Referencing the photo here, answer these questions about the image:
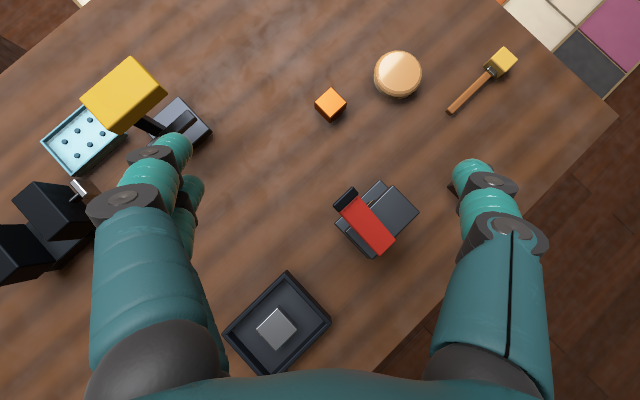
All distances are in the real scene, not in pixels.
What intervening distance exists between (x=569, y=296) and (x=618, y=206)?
0.488m

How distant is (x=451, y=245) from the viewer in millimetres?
303

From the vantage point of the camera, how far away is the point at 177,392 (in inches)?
1.29

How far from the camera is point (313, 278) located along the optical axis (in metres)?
0.298

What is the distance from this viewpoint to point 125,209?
0.212 feet

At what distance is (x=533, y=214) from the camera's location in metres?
1.132

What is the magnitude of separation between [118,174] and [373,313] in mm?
362

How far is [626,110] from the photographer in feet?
3.855

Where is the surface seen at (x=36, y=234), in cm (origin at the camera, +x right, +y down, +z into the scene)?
(-33.0, 4.0, 28.2)

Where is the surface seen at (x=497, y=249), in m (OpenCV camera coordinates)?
(0.051, 0.014, 0.069)

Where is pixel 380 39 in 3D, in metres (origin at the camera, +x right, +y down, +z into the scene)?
(0.081, -0.214, 0.323)

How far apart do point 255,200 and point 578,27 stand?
1.818 metres

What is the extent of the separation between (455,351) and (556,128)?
0.406m

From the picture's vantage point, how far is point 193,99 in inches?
12.39

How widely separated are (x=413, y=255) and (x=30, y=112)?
521 mm

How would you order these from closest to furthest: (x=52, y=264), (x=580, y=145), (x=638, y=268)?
1. (x=52, y=264)
2. (x=580, y=145)
3. (x=638, y=268)

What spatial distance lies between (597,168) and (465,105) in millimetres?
1402

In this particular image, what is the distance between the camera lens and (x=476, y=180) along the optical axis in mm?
103

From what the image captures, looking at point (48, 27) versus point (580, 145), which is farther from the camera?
point (48, 27)

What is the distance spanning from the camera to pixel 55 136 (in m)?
0.300

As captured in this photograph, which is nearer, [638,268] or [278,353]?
[278,353]

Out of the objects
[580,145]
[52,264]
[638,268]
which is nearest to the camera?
[52,264]
